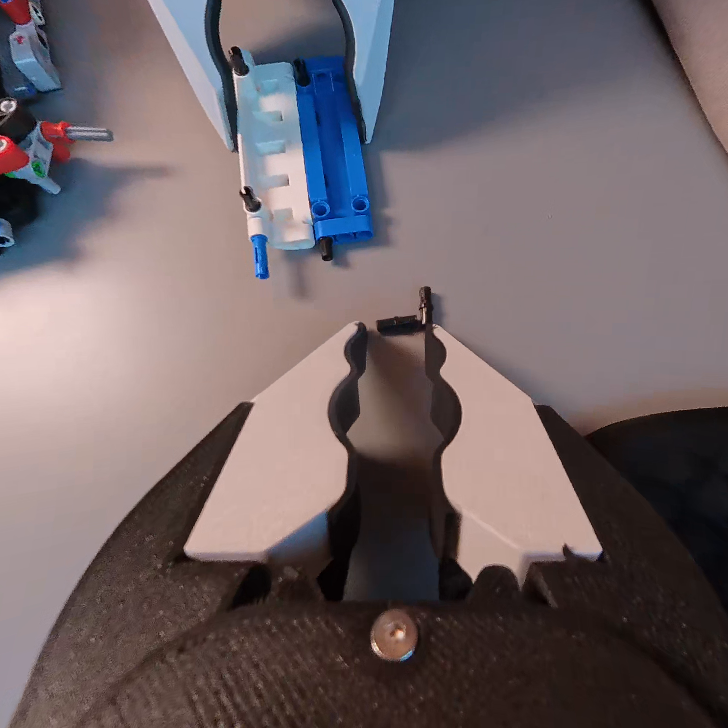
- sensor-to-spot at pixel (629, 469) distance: 12.1 cm
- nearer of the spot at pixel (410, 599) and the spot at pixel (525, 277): The spot at pixel (410, 599)
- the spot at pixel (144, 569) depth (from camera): 6.4 cm
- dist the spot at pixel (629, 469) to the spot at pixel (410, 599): 8.5 cm
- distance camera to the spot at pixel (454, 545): 7.2 cm
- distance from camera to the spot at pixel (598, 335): 15.1 cm
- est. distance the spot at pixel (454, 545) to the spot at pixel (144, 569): 5.1 cm
